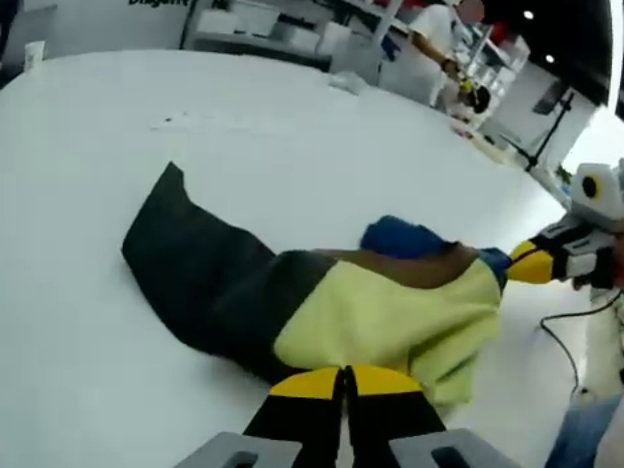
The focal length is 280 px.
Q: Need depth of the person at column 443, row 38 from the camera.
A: ~111.7 centimetres
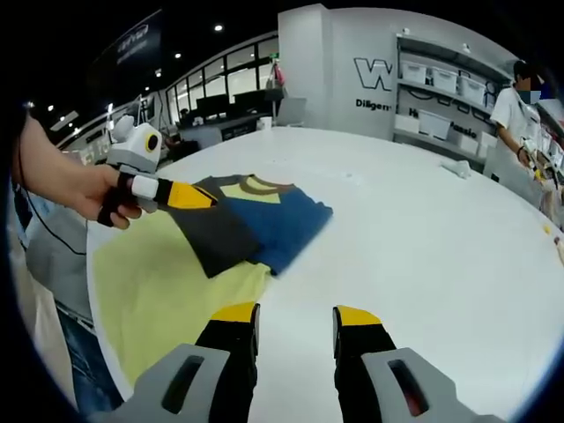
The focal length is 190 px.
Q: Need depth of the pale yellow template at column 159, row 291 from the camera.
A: ~19.1 centimetres
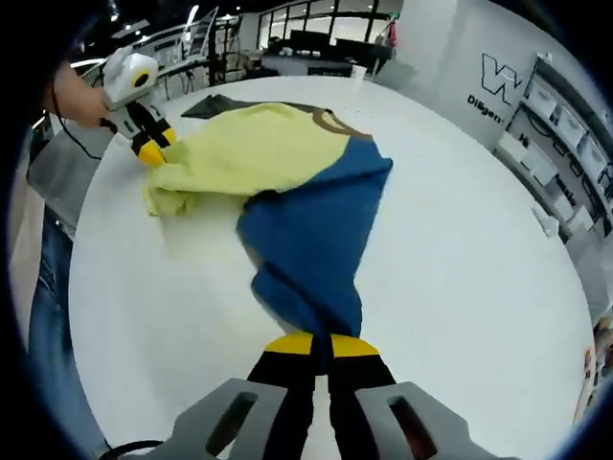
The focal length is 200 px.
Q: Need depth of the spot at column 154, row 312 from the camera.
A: ~11.7 centimetres
